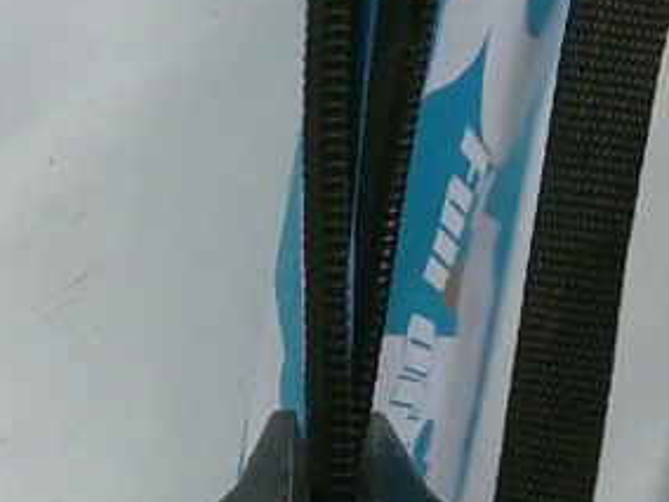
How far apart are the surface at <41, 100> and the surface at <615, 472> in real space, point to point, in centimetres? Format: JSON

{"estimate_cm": 20.8}

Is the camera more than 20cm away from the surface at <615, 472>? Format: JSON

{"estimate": true}

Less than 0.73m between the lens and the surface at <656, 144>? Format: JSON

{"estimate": true}

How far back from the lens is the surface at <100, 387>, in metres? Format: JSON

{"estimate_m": 0.265}

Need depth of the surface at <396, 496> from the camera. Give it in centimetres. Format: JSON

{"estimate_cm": 10.4}

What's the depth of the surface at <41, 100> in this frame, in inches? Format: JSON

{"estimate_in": 11.4}

